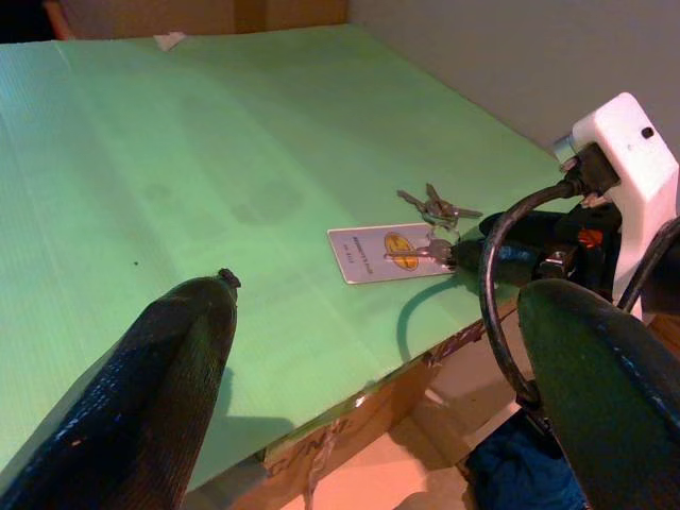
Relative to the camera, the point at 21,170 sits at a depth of 12.2 inches.
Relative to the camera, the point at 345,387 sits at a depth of 9.6 inches.
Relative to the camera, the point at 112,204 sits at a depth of 11.9 inches.
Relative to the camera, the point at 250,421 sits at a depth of 8.7 inches.
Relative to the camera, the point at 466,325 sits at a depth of 11.4 inches.
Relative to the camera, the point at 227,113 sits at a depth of 16.3 inches.
